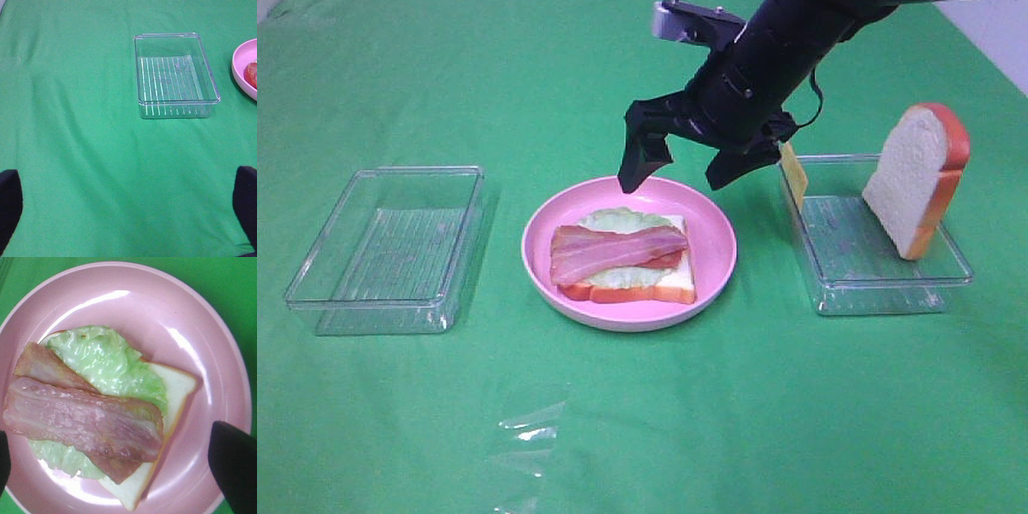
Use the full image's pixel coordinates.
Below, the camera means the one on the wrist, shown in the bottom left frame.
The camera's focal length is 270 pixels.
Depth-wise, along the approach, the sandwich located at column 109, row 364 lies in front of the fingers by 3.6 in.
